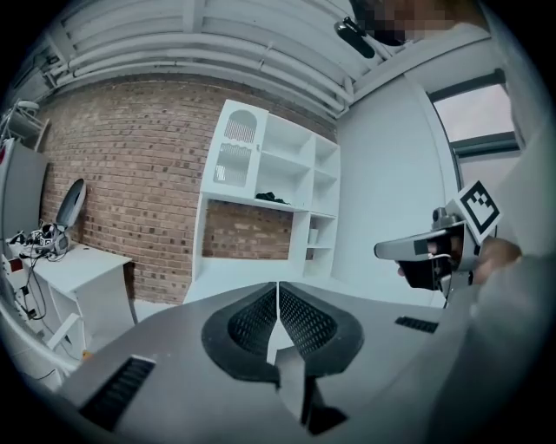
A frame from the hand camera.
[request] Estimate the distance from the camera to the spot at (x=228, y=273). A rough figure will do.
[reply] 825 mm
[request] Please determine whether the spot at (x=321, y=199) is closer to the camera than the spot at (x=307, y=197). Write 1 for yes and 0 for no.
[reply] 0
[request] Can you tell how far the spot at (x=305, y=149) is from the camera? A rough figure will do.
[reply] 1032 mm
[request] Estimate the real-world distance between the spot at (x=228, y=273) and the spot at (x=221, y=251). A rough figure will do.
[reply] 218 mm
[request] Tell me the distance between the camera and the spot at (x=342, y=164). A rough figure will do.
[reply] 1411 mm
